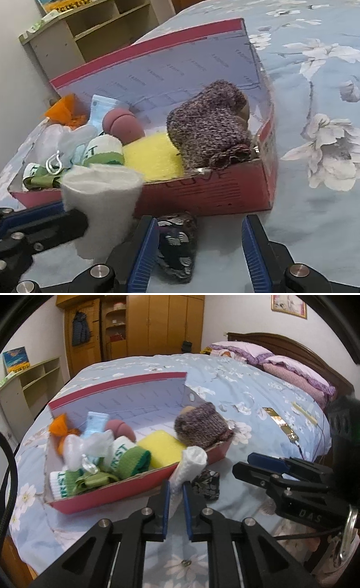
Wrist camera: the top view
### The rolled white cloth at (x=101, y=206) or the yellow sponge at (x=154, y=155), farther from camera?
the yellow sponge

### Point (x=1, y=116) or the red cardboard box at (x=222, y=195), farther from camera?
point (x=1, y=116)

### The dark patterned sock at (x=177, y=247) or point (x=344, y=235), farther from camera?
the dark patterned sock at (x=177, y=247)

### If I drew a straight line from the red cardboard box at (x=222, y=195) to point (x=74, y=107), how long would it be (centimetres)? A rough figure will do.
26 centimetres

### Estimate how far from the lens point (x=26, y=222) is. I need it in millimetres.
139 millimetres

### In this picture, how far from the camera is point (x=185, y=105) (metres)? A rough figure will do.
0.19 metres

